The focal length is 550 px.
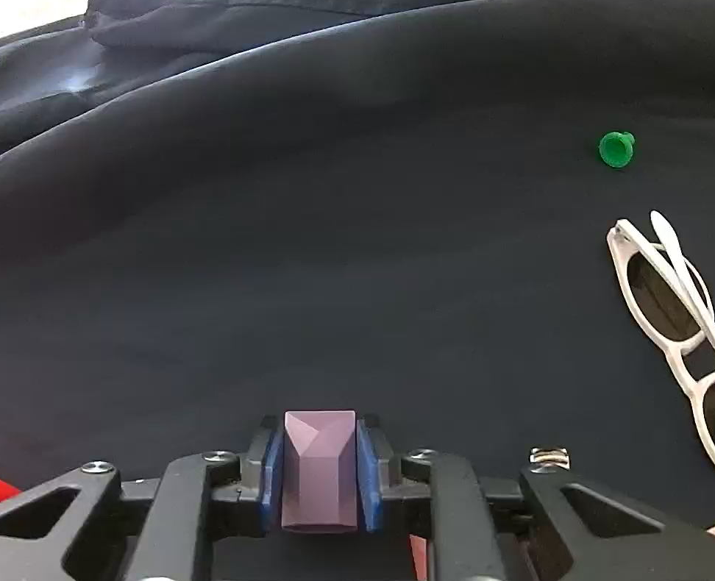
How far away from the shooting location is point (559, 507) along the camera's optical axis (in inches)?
3.17

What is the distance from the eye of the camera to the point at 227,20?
257mm

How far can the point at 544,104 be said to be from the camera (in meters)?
0.23

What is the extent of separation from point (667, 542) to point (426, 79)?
0.20m

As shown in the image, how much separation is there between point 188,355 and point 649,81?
25.1cm

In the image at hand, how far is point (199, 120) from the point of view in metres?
0.20

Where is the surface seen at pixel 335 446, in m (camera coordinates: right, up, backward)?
(-0.005, -0.039, -0.134)

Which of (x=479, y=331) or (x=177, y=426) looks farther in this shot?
(x=479, y=331)

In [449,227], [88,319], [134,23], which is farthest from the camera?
[134,23]

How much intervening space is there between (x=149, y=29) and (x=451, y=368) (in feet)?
0.78

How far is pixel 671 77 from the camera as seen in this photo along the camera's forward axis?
0.787 feet

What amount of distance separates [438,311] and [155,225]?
4.45 inches

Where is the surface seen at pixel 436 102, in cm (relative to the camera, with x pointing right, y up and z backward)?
(3.4, 7.9, -22.1)

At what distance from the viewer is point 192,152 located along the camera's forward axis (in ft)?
0.66

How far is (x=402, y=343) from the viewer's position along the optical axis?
0.19m

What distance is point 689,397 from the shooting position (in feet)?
0.58

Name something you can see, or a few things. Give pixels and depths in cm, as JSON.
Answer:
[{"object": "small purple block", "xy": [317, 495], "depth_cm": 13.5}]
